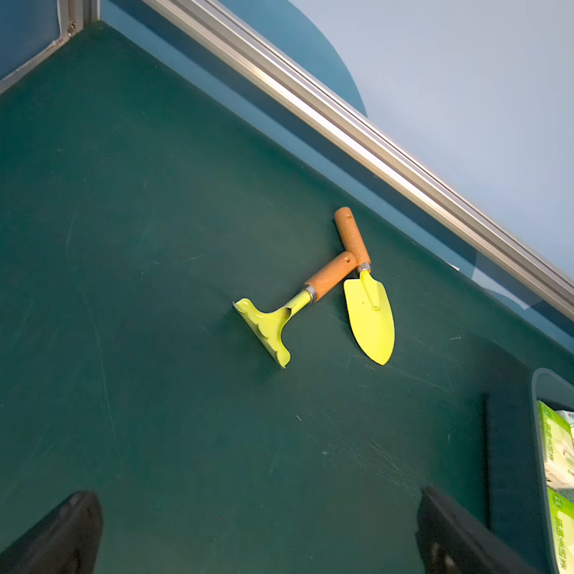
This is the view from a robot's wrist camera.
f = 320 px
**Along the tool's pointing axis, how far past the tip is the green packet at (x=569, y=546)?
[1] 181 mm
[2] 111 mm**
[2] 111 mm

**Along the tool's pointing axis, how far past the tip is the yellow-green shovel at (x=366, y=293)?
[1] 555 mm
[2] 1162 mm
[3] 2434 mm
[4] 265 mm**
[4] 265 mm

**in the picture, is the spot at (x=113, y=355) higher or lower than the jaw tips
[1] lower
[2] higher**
[2] higher

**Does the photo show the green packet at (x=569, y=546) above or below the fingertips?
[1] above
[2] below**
[2] below

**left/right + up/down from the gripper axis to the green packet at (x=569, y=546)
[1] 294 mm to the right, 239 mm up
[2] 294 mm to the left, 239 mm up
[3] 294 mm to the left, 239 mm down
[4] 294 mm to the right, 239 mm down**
[4] 294 mm to the right, 239 mm down

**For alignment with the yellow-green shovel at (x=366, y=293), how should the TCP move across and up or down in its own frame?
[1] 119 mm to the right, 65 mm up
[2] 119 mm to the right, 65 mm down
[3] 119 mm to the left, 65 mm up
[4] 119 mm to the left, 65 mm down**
[2] 119 mm to the right, 65 mm down

